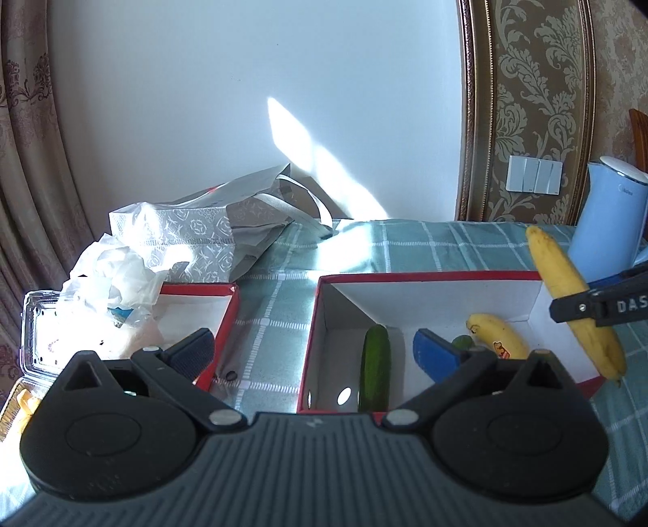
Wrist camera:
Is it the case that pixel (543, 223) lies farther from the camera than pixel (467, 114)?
Yep.

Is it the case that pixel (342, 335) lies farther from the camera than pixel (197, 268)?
Nope.

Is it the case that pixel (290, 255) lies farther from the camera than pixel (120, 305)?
Yep.

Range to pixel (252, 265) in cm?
51.4 centimetres.

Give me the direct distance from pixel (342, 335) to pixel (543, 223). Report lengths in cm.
67.2 centimetres.

